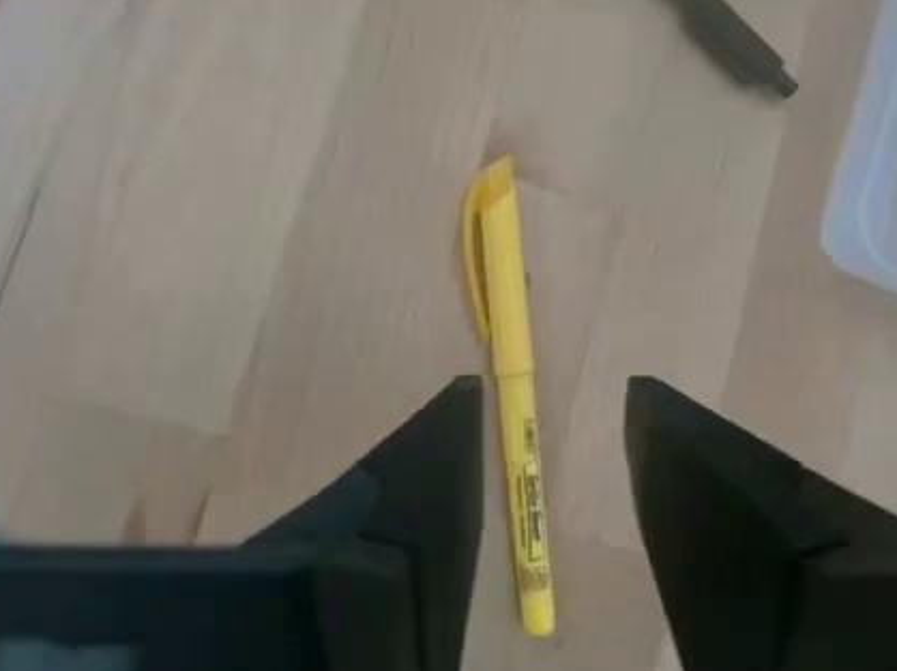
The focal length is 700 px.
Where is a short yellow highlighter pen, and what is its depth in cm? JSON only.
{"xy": [507, 416], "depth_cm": 20.2}
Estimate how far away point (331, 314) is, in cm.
19.8
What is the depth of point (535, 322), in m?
0.210
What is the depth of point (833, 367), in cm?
22.8
